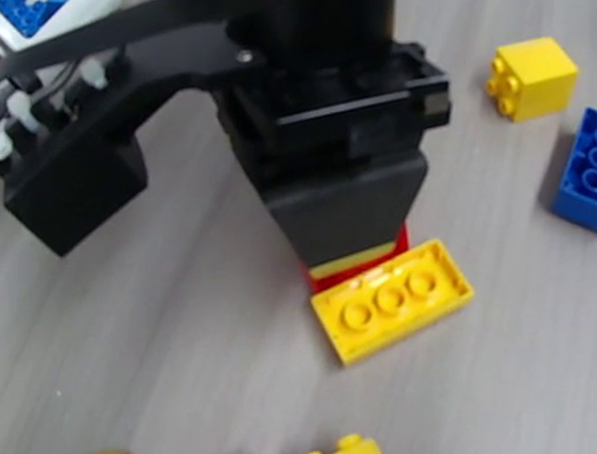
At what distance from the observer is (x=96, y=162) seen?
0.510 feet

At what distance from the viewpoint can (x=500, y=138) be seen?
28.9 cm

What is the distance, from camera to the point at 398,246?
247 millimetres

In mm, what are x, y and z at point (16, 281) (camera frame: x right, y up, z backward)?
(-158, -30, -276)

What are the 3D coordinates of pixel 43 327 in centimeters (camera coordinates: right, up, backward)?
(-13.3, -5.1, -25.9)

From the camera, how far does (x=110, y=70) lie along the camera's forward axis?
0.505 ft

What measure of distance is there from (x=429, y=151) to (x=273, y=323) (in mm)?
123

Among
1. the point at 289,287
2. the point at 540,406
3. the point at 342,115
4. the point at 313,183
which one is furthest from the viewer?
the point at 289,287

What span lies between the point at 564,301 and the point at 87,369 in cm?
22.7

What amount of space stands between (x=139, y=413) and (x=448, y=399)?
13.6 centimetres

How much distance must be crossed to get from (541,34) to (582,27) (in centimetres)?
3.7

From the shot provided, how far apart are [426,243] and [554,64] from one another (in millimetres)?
131

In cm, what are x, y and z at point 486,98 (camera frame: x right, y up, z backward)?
(10.8, 7.5, -30.5)

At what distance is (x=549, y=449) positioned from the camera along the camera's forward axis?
0.660 ft

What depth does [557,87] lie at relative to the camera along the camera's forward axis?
0.28 metres

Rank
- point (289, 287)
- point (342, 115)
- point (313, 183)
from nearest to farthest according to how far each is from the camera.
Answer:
point (342, 115)
point (313, 183)
point (289, 287)

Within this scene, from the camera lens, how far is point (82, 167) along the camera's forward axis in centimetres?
15.4

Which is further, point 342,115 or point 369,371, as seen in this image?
point 369,371

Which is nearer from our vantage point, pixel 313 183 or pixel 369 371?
pixel 313 183

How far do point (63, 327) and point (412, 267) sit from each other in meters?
0.17

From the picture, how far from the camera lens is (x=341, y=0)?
14.6 centimetres

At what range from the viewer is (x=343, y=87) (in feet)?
0.51
